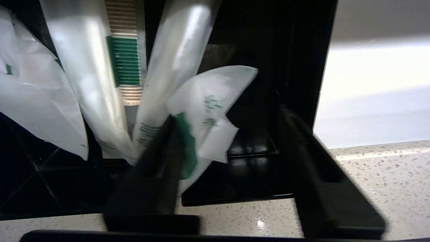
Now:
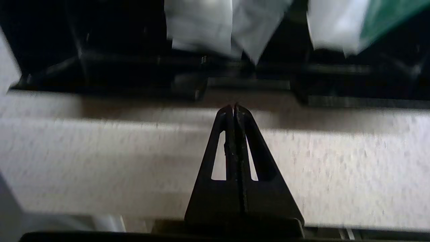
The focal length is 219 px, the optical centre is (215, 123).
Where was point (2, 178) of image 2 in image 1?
out of view
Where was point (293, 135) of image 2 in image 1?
hidden
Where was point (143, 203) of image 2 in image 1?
out of view
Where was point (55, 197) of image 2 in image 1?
out of view
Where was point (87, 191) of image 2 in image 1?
out of view
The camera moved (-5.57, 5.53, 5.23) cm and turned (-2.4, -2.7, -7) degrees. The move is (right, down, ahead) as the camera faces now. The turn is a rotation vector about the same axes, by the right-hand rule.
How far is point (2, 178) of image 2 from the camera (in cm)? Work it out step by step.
Same point in image 1: out of view, so can't triangulate
Estimated depth ≈ 19.2 cm
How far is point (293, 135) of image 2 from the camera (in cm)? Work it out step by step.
Same point in image 1: hidden, so can't triangulate
Estimated depth ≈ 16.3 cm
